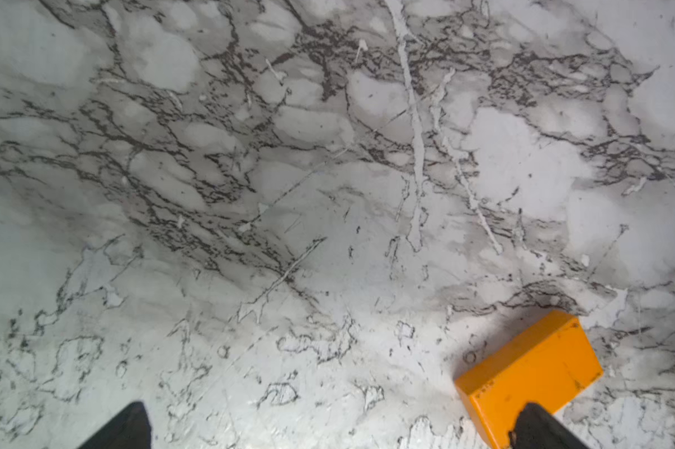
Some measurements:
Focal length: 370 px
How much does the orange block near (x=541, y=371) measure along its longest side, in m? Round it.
I'd guess 0.06 m.
